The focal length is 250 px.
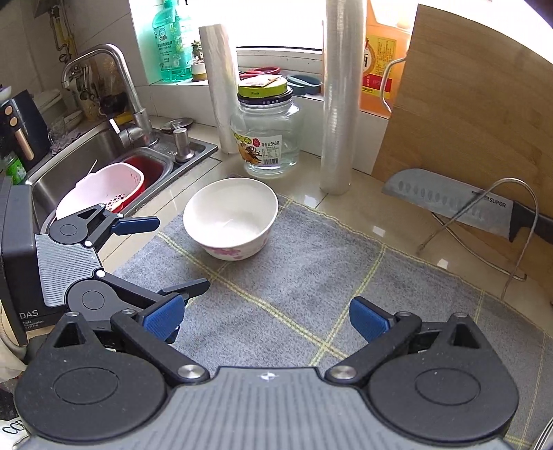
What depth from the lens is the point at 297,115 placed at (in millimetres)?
352

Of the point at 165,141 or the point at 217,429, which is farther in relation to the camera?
the point at 165,141

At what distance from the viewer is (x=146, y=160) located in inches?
20.32

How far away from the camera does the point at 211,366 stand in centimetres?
22.6

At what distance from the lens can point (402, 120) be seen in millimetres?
256

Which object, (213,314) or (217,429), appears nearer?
(217,429)

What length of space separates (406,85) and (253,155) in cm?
24.4

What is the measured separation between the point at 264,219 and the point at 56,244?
232 millimetres

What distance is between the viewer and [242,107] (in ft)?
1.134

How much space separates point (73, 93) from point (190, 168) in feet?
2.905

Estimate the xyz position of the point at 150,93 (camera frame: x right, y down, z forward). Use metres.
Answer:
(-0.346, -0.423, 0.625)

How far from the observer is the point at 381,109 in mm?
317

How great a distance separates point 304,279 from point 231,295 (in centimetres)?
8.2

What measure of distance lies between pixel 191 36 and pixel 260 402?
0.718m

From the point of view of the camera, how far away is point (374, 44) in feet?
0.832

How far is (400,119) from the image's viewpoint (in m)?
0.257

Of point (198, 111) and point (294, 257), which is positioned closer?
point (294, 257)

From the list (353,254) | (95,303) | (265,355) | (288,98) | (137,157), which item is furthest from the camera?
(137,157)

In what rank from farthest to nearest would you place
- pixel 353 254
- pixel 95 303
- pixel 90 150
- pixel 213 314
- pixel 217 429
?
pixel 90 150 > pixel 353 254 > pixel 213 314 > pixel 95 303 > pixel 217 429

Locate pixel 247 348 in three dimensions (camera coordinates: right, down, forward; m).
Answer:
(-0.019, 0.110, 0.237)

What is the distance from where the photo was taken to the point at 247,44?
505 millimetres

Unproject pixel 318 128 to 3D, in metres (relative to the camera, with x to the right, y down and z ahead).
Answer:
(0.088, -0.182, 0.406)

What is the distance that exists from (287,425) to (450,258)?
0.339 m
